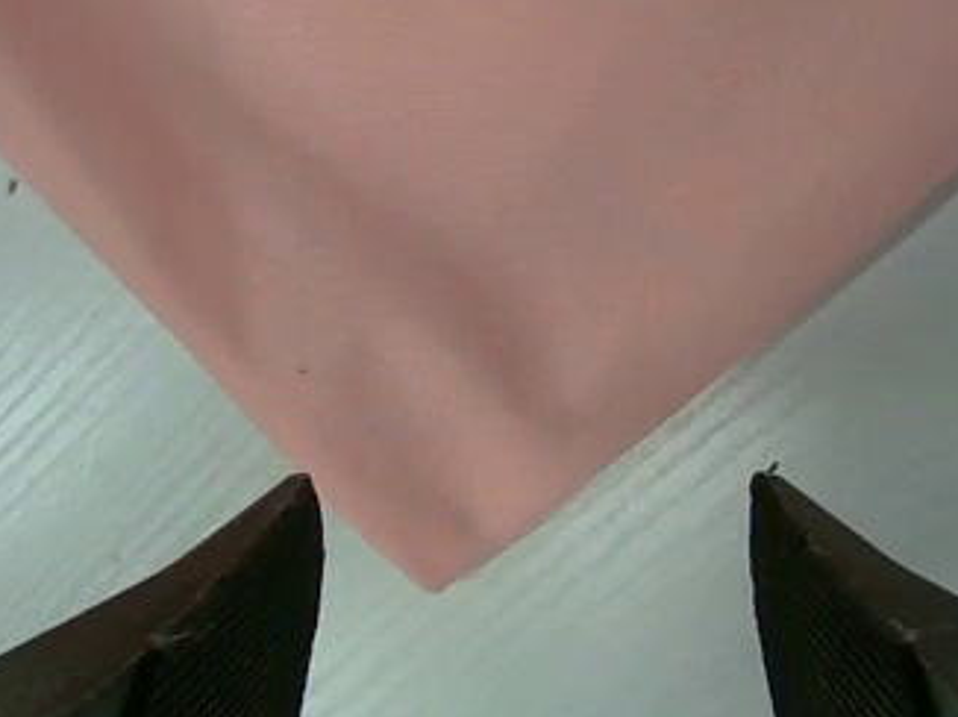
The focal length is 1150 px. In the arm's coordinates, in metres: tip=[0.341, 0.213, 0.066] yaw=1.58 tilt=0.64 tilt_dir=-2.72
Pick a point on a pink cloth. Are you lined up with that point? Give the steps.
Pink cloth: pixel (480, 1)
Where the gripper would land if it went straight down: (621, 359)
Gap right in the picture ~ -0.023 m
Gap up in the picture ~ 0.059 m
Picture right, in the arm's axes = (cos(yaw), sin(yaw)) = (cos(1.58), sin(1.58)) = (-0.009, 1.000)
Picture up, in the arm's axes = (-sin(yaw), cos(yaw)) = (-1.000, -0.009)
Move = gap right * picture right + gap up * picture up = -0.023 * (-0.009, 1.000) + 0.059 * (-1.000, -0.009) = (-0.059, -0.024) m
Target = tip + move = (0.341, 0.213) + (-0.059, -0.024) = (0.282, 0.189) m
Length of the move = sqrt((-0.059)**2 + (-0.024)**2) = 0.064 m
Lined up (within 0.02 m)? 0.064 >= 0.02, so no
